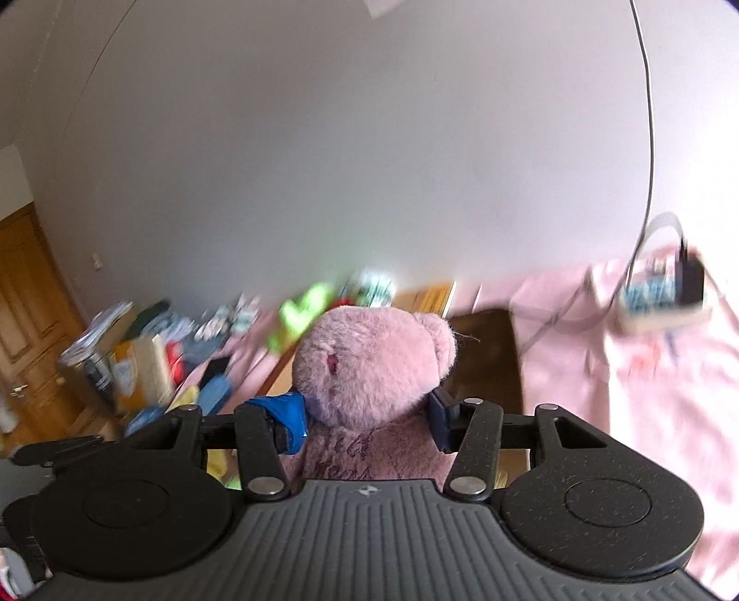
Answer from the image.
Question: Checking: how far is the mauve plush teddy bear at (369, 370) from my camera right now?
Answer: 11.8cm.

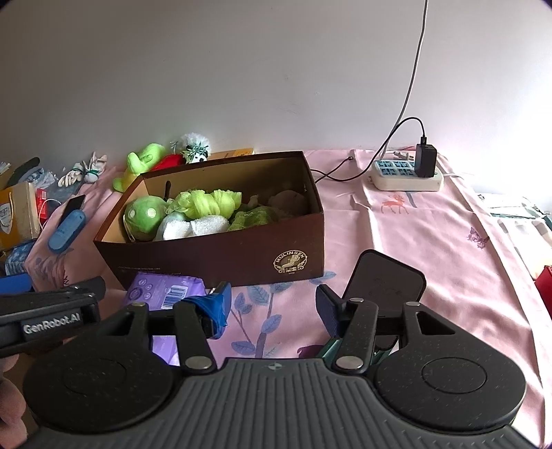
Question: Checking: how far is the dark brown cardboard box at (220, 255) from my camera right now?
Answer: 31.0cm.

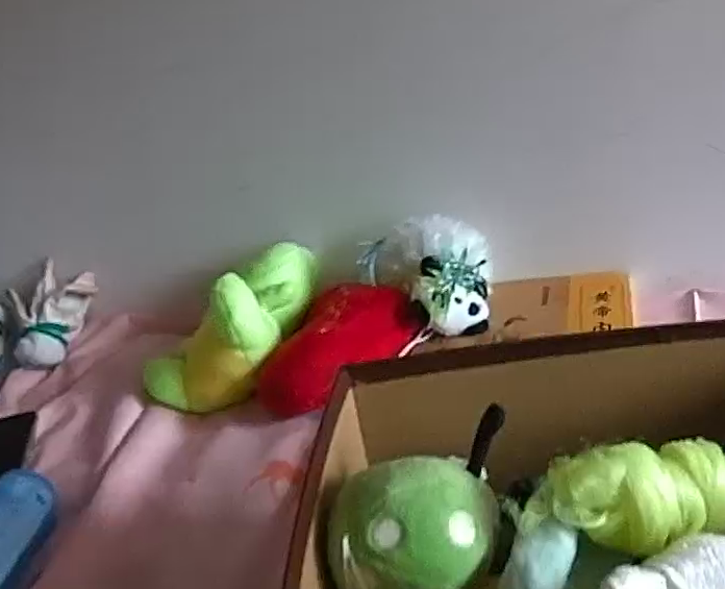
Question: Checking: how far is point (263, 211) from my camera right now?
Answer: 75.8cm.

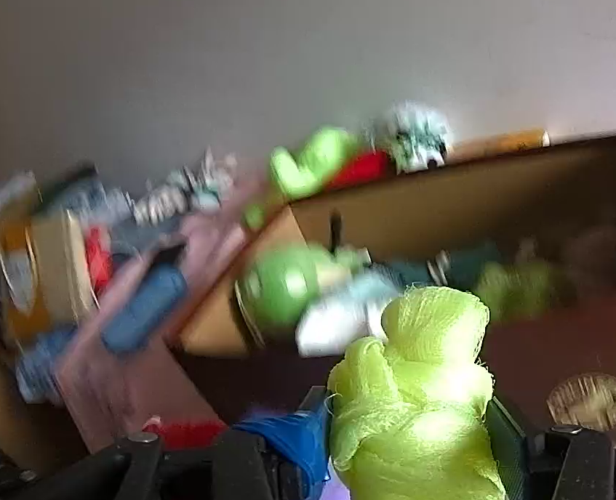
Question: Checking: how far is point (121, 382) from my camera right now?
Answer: 63.3cm.

